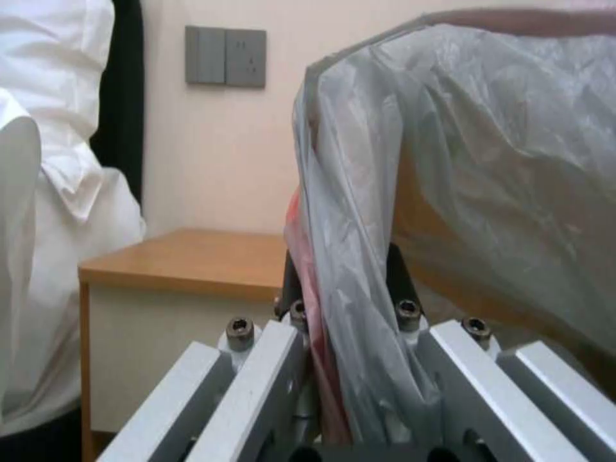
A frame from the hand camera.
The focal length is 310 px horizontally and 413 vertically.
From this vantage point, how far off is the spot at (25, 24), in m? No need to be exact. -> 0.46 metres
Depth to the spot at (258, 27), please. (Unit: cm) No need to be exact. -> 65 centimetres
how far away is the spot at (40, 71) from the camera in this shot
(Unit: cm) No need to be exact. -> 47 centimetres
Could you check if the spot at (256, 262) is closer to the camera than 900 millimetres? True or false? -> True
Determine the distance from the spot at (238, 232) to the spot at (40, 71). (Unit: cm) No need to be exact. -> 39 centimetres
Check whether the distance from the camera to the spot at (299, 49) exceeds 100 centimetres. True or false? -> False
